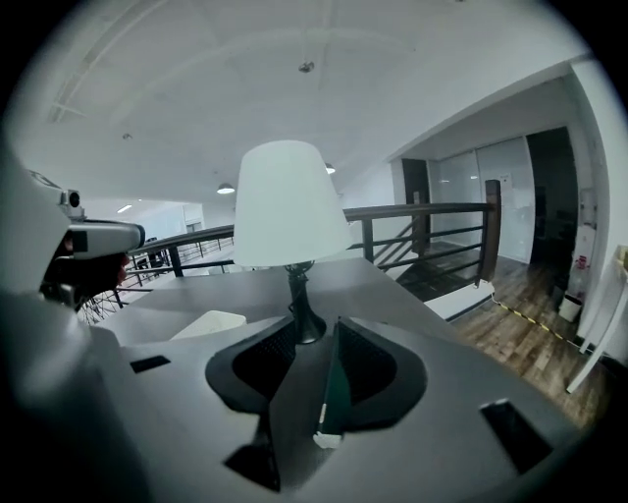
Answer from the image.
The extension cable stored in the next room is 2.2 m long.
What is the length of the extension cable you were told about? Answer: The extension cable is 2.2 m long.
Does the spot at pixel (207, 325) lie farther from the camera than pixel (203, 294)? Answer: Nope
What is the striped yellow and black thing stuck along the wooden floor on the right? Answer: Hazard marking tape
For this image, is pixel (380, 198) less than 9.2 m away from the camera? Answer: Yep
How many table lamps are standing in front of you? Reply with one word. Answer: One
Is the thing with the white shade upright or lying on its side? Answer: It is standing upright.
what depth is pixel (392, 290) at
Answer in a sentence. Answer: The distance between the camera and pixel (392, 290) comes out to 0.439 m.
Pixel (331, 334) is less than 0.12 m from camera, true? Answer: Nope
